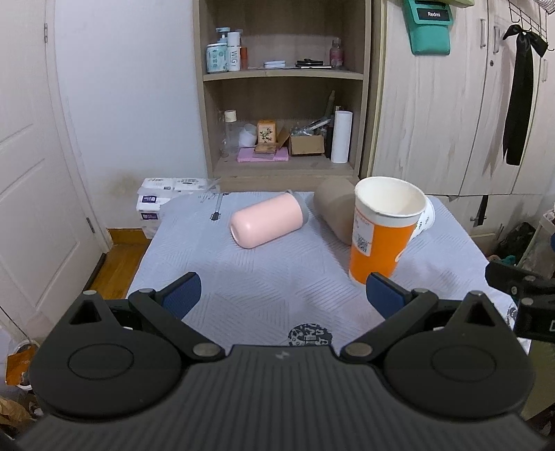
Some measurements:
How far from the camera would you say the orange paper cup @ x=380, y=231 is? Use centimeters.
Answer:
The camera is 25.9 cm from the orange paper cup @ x=380, y=231.
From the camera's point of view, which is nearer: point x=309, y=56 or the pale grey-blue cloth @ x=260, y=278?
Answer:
It looks like the pale grey-blue cloth @ x=260, y=278 is nearer.
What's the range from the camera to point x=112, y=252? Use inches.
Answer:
52.8 in from the camera.
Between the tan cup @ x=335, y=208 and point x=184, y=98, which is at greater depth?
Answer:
I think point x=184, y=98.
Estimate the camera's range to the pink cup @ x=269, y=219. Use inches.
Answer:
Somewhere near 15.0 in.
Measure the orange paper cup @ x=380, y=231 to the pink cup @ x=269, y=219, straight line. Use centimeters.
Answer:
Looks like 17.3 cm.
